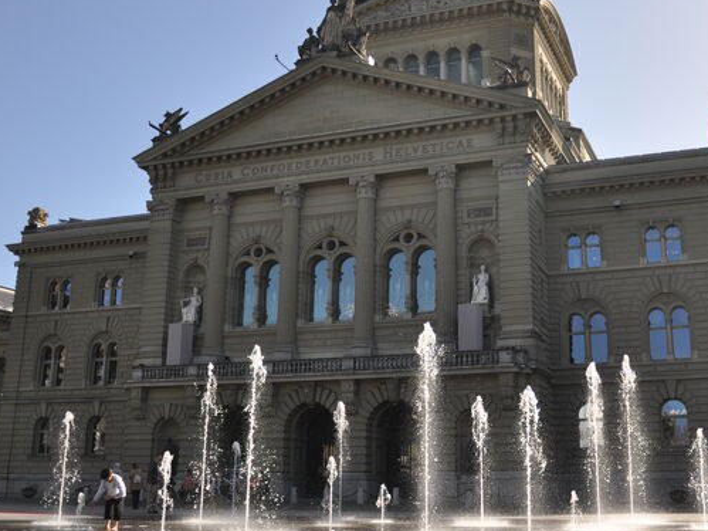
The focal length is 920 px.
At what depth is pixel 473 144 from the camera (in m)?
41.8

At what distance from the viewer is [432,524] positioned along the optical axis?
90.0ft

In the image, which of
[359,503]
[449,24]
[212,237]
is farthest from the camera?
[449,24]

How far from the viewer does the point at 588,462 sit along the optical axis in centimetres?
4012

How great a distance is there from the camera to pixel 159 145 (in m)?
48.3

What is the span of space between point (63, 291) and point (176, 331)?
12960 millimetres

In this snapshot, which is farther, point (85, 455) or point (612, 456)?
point (85, 455)

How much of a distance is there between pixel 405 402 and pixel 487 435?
3982 millimetres

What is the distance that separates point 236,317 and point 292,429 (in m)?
6.99

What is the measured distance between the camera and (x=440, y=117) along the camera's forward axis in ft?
138

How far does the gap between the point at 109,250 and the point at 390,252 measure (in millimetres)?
18643

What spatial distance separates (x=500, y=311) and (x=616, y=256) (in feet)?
21.6

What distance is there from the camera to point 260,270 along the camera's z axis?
45.8 metres

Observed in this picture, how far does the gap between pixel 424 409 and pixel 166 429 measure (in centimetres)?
1330

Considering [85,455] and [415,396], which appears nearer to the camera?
[415,396]

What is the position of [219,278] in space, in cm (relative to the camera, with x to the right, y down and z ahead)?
(-659, 64, 4607)

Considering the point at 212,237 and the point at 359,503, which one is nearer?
the point at 359,503

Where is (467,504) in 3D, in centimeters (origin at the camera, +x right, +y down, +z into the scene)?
(452, 946, 3680)

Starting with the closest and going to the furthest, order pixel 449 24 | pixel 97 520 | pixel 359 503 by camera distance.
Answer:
pixel 97 520 → pixel 359 503 → pixel 449 24

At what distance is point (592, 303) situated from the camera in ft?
137

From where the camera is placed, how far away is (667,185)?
41323mm

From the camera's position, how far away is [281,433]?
1624 inches

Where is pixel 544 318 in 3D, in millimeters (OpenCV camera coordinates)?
(8594, 2407, 41345)
